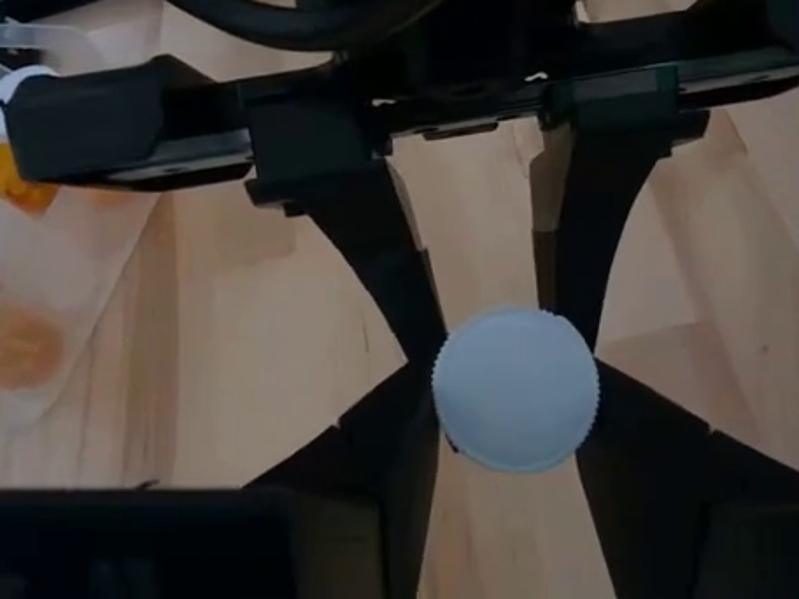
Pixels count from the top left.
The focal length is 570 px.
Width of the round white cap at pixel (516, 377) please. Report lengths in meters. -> Maybe 0.025 m.
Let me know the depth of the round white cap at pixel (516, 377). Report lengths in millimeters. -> Its depth is about 87 mm.
